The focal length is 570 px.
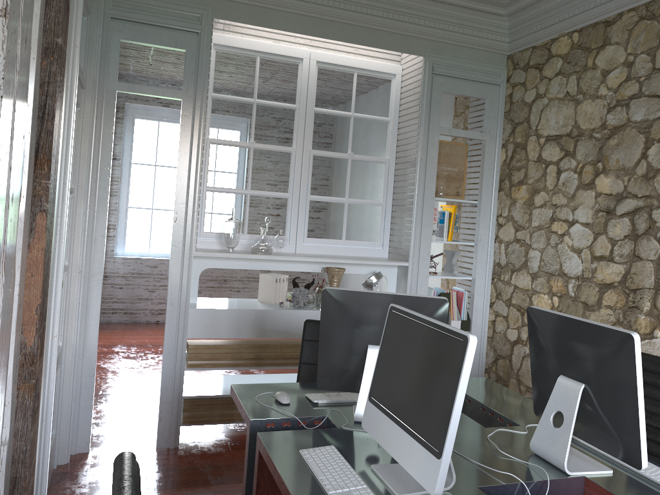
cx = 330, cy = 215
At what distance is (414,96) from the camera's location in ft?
13.5

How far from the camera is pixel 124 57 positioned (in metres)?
3.41

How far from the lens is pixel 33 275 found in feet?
5.87

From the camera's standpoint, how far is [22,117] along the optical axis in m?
1.52

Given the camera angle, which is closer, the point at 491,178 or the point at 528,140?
the point at 528,140

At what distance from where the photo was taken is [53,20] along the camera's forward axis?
1789 mm

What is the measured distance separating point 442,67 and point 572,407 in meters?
2.77

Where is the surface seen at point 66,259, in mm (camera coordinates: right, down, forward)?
(-1405, 233, 3038)

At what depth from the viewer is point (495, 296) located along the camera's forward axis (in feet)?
13.7

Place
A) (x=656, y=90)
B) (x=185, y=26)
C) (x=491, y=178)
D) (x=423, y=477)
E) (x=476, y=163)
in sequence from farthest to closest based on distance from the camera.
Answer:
(x=476, y=163), (x=491, y=178), (x=185, y=26), (x=656, y=90), (x=423, y=477)

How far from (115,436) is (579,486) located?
285cm

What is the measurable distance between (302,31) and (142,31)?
997 millimetres

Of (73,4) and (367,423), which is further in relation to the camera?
(73,4)

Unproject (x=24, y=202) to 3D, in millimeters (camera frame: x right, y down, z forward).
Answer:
(-886, -37, 1658)

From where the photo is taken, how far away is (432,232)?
4181 millimetres

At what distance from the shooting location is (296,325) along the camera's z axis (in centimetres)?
376

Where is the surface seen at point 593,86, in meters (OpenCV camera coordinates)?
(1.58, -0.78, 3.42)

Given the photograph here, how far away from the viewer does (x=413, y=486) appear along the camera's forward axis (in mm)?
1625

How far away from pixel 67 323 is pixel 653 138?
330 centimetres

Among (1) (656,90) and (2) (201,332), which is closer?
(1) (656,90)

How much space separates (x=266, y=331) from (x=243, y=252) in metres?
0.54

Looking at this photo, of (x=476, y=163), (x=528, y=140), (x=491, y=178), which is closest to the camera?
(x=528, y=140)

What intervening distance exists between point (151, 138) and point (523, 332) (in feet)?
16.9
